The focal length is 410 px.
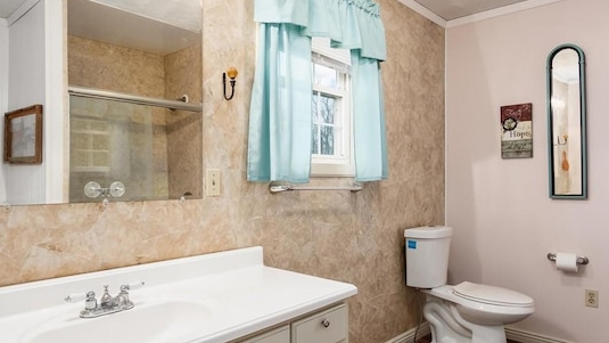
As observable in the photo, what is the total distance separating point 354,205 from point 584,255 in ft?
5.37

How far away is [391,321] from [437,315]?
34cm

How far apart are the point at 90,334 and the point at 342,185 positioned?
1577 mm

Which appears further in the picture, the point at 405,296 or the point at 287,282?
the point at 405,296

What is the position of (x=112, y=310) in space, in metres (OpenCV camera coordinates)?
(-0.57, 0.41, 1.21)

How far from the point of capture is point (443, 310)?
9.26 ft

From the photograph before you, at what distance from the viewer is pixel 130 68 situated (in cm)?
151

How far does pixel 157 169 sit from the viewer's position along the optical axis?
5.16ft

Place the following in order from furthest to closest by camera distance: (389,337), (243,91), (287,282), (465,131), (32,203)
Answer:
1. (465,131)
2. (389,337)
3. (243,91)
4. (287,282)
5. (32,203)

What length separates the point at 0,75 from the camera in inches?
46.4

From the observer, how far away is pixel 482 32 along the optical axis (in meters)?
3.28

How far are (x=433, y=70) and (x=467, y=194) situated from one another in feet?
3.36

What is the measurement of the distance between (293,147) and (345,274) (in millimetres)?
908

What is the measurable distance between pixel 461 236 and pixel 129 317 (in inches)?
110

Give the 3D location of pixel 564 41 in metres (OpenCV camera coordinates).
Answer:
(1.79, -0.90, 2.92)

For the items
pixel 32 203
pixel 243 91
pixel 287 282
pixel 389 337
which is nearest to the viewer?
pixel 32 203

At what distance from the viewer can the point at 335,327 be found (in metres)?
1.42

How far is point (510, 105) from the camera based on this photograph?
10.3 ft

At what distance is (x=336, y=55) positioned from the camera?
245cm

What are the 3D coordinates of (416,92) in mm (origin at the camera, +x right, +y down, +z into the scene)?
(820, -578, 3077)

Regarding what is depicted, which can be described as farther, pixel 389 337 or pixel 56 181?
pixel 389 337

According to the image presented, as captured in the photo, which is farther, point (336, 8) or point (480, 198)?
point (480, 198)

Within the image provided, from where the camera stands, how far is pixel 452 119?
135 inches
